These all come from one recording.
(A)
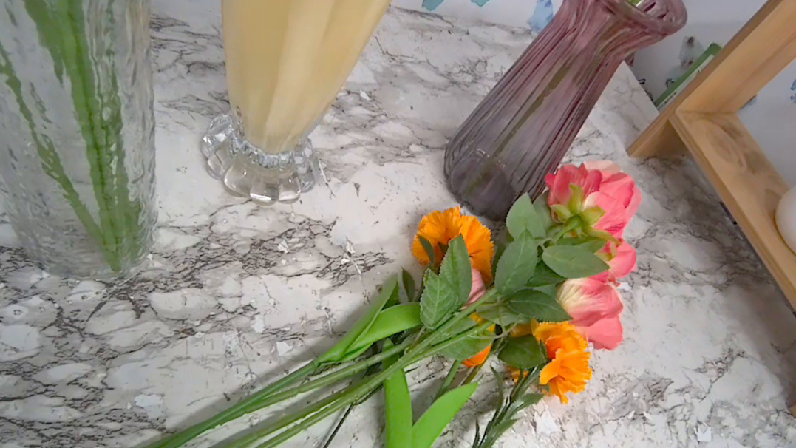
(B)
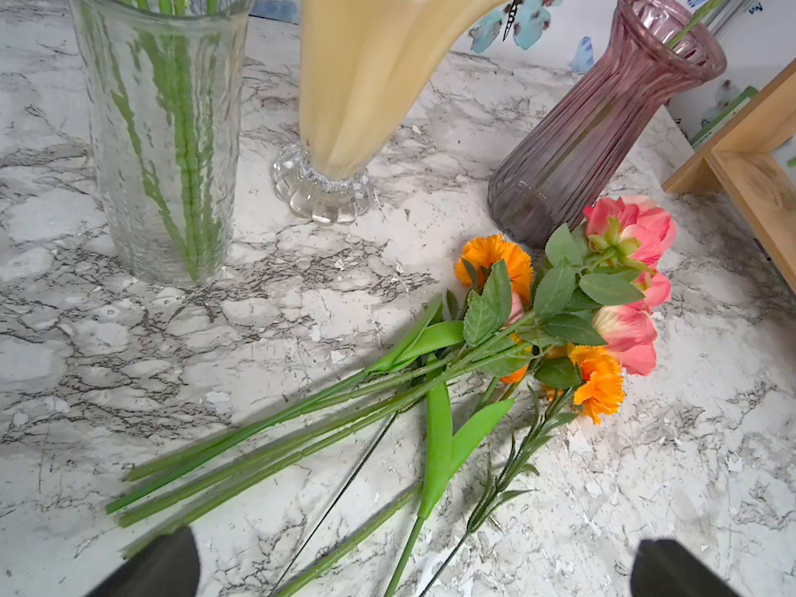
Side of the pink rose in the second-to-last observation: right.
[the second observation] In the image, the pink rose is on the right.
